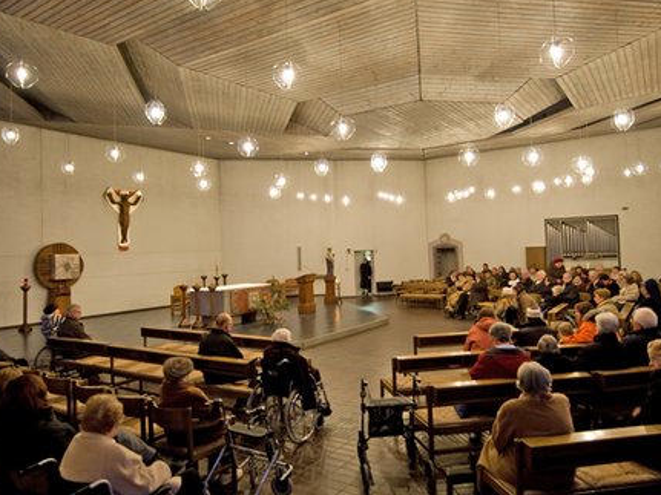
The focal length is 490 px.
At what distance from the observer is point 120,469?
6.88 ft

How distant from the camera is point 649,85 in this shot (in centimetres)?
1001

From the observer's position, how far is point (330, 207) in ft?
62.0

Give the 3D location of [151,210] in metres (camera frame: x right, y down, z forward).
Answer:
(-5.64, -1.12, 15.21)

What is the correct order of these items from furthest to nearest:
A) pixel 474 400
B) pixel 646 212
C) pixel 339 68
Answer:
pixel 646 212
pixel 339 68
pixel 474 400

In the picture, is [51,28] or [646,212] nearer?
[51,28]

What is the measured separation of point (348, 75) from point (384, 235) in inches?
415

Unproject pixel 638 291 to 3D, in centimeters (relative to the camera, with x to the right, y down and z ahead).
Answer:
(424, 63, 691)

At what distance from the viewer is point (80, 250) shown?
43.5 feet

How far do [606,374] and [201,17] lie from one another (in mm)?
6489

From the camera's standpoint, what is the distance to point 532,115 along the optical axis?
529 inches

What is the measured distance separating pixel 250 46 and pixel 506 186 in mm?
12439

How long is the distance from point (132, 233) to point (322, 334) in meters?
8.18

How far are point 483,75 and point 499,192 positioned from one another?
9126mm

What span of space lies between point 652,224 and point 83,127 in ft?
54.4

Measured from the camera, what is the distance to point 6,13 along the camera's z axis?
20.6 feet

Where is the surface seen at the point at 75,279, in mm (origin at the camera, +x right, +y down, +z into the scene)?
(-6797, 877, 12779)

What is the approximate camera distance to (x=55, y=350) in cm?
660

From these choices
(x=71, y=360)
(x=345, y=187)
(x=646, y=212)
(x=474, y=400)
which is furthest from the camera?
(x=345, y=187)

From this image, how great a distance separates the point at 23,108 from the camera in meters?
10.7

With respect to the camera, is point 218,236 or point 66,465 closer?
point 66,465

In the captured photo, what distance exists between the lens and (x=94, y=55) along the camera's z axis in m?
7.93

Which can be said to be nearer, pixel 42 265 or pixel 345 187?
pixel 42 265
